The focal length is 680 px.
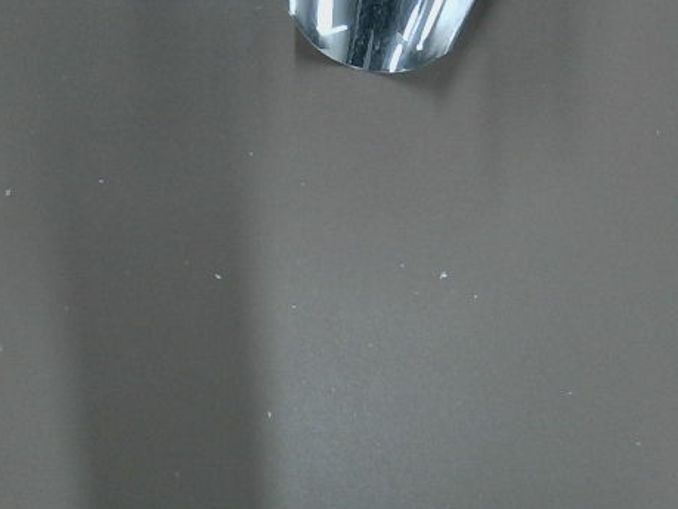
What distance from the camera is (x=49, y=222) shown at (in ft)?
1.023

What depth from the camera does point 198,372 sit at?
1.059ft

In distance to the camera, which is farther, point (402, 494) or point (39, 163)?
point (402, 494)

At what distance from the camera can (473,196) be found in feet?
1.006

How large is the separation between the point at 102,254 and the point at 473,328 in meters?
0.174

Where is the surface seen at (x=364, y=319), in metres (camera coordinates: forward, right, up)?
(0.317, 0.012, -0.030)

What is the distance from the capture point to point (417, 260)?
1.023 ft

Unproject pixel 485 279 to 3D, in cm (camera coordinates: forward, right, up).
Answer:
(31.3, 6.7, -1.1)

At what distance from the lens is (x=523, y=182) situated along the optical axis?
0.305 meters

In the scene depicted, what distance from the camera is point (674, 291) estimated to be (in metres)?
0.312

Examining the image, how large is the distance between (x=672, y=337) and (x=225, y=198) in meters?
0.214

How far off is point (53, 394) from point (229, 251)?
0.109 m

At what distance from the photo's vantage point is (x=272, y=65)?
0.979 ft

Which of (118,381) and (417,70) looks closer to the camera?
(417,70)

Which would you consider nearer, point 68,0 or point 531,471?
point 68,0

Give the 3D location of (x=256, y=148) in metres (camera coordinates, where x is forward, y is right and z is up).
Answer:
(0.305, -0.037, 0.048)

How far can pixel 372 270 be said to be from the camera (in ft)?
1.027

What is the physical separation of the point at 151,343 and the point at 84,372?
1.38 inches

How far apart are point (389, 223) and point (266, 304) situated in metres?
0.068

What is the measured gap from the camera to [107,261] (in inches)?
12.39

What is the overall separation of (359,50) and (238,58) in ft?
0.178
